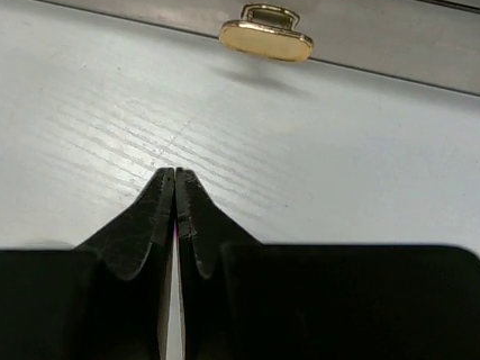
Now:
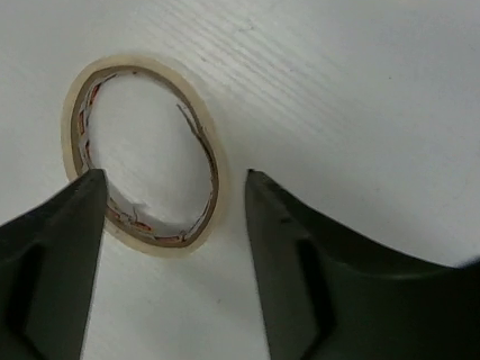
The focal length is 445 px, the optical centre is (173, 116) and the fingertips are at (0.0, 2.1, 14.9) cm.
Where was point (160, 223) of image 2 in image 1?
out of view
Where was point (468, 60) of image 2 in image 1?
[353, 169]
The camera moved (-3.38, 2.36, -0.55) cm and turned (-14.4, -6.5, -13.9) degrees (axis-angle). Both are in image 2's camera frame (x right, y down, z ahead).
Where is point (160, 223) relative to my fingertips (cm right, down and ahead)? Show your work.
In image 1: out of view, so can't triangulate
Depth by eye ≈ 23.2 cm
Right of the camera = (x - centre x) × depth / focal length = (160 - 173) × 23.2 / 445 = -0.7 cm
Down from the camera = (y - centre y) × depth / focal length = (223 - 116) × 23.2 / 445 = 5.6 cm
From the fingertips = (right, down, depth) - fingertips = (-0.7, 5.6, 23.2) - (0.0, 2.1, 14.9) = (-0.7, 3.5, 8.3) cm
Would closing now pinch that exact spot? no
